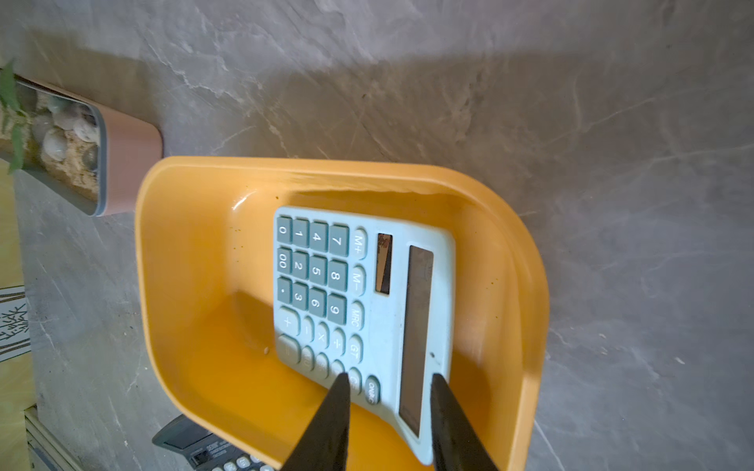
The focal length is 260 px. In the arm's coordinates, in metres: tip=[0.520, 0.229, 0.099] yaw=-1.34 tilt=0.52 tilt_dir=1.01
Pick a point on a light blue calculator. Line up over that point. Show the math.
Light blue calculator: pixel (365, 272)
Going straight down, the gripper lands at: (418, 332)
Gap right in the picture ≈ -0.036 m
Gap up in the picture ≈ 0.024 m
Picture right, in the arm's axes = (cos(yaw), sin(yaw)) = (cos(-1.34), sin(-1.34)) = (0.229, -0.973)
Picture up, in the arm's axes = (-sin(yaw), cos(yaw)) = (0.973, 0.229)
Move = gap right × picture right + gap up × picture up = -0.036 × (0.229, -0.973) + 0.024 × (0.973, 0.229) = (0.015, 0.041) m
Goal = tip + move = (0.520, 0.229) + (0.015, 0.041) = (0.535, 0.270) m
Distance to move = √(0.015² + 0.041²) = 0.044 m
Lined up before the move (within 0.02 m)? 0.044 ≥ 0.02, so no
